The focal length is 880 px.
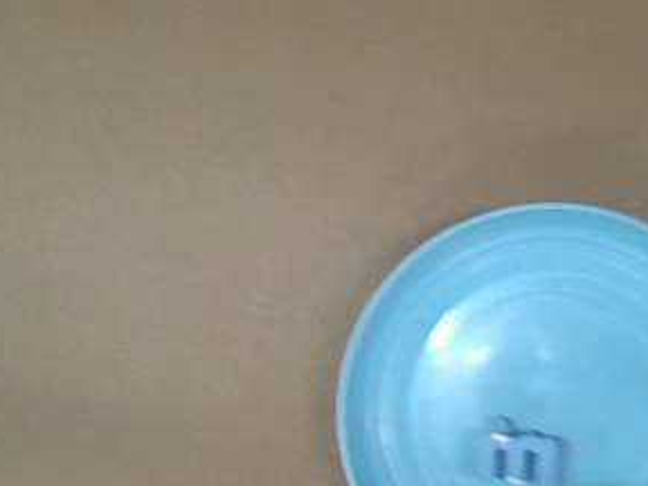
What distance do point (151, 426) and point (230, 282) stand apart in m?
0.088

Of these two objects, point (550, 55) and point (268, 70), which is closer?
point (550, 55)

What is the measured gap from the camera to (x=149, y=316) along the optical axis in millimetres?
471

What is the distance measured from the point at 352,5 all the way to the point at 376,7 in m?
0.013

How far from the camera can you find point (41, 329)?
0.485 meters

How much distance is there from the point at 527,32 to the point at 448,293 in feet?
0.443

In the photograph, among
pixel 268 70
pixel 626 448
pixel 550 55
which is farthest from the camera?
pixel 268 70

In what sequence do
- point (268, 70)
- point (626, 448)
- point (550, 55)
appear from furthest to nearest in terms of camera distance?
point (268, 70) → point (550, 55) → point (626, 448)

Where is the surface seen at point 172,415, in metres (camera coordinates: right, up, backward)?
(-0.080, -0.092, -0.464)

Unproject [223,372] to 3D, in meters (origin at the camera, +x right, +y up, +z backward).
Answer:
(-0.052, -0.068, -0.459)

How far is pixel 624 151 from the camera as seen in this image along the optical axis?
42.1cm

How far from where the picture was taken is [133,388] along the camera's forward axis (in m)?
0.470

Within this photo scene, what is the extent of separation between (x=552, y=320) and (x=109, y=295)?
234 millimetres

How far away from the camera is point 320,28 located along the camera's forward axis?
0.463 metres

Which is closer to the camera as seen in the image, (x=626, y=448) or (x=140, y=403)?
(x=626, y=448)

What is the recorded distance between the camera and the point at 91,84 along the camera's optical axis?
0.491 metres

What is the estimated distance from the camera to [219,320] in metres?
0.462

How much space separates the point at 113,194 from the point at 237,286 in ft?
0.280

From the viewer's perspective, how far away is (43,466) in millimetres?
478

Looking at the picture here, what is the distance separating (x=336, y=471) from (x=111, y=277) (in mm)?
159

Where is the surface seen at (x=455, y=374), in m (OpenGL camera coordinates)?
(0.065, -0.065, -0.425)

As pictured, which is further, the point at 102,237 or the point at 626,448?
the point at 102,237

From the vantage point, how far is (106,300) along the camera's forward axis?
0.478 metres
